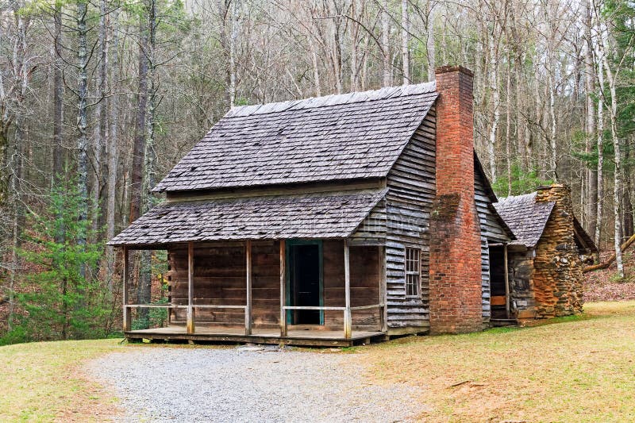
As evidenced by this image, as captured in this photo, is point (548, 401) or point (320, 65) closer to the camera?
point (548, 401)

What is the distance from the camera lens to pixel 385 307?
61.3ft

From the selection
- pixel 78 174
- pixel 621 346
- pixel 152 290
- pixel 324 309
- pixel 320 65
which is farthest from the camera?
pixel 320 65

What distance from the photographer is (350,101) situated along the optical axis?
23016 millimetres

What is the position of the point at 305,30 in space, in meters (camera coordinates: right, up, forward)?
(-0.66, 9.70, 41.56)

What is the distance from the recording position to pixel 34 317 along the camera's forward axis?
2569 centimetres

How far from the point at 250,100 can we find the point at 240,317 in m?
22.0

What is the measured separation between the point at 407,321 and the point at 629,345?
6519 millimetres

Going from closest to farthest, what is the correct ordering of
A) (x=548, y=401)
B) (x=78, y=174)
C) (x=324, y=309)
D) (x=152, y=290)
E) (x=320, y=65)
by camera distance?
1. (x=548, y=401)
2. (x=324, y=309)
3. (x=78, y=174)
4. (x=152, y=290)
5. (x=320, y=65)

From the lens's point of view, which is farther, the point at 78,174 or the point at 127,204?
the point at 127,204

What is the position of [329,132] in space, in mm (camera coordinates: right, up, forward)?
(345, 2226, 21750)

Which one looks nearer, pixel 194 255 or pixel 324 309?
pixel 324 309

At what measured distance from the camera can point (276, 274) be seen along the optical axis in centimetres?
2033

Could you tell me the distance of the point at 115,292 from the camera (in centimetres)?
3061

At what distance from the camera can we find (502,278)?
2503cm

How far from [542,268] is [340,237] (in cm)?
1034

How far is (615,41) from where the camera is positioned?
39.9 m

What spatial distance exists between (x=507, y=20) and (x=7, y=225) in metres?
25.1

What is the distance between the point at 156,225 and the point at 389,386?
416 inches

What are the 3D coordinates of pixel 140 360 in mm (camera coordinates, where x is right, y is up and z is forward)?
(-3771, -3172, 16484)

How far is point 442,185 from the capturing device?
2091cm

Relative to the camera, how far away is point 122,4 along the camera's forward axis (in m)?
32.1

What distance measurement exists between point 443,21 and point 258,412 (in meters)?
43.2
